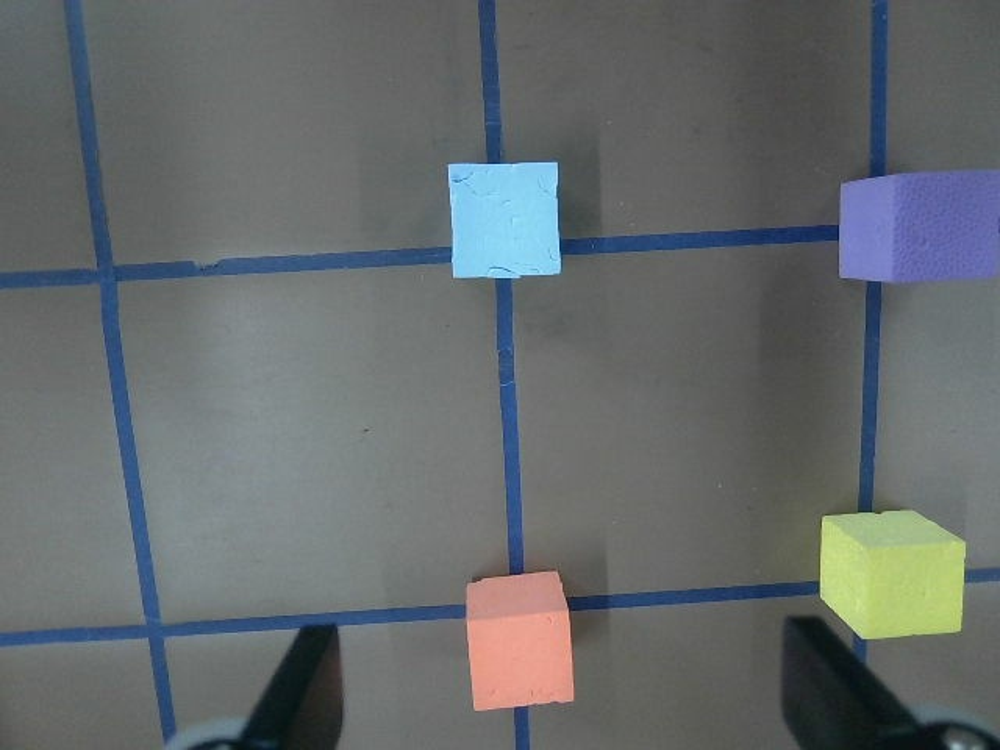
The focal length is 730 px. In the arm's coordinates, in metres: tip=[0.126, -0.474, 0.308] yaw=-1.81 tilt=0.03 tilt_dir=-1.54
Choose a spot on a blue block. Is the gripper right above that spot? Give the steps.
Blue block: pixel (505, 210)
Where the gripper would land: (508, 415)
Offset right in the picture ≈ -0.001 m
Offset up in the picture ≈ 0.122 m
Picture right, in the arm's axes = (cos(yaw), sin(yaw)) = (cos(-1.81), sin(-1.81)) = (-0.237, -0.972)
Picture up, in the arm's axes = (-sin(yaw), cos(yaw)) = (0.972, -0.237)
Move = offset right × picture right + offset up × picture up = -0.001 × (-0.237, -0.972) + 0.122 × (0.972, -0.237) = (0.119, -0.028) m
New position = tip + move = (0.126, -0.474) + (0.119, -0.028) = (0.245, -0.502) m
Length of the move = √(0.119² + (-0.028)²) = 0.122 m
Lined up (within 0.02 m)? 0.122 ≥ 0.02, so no
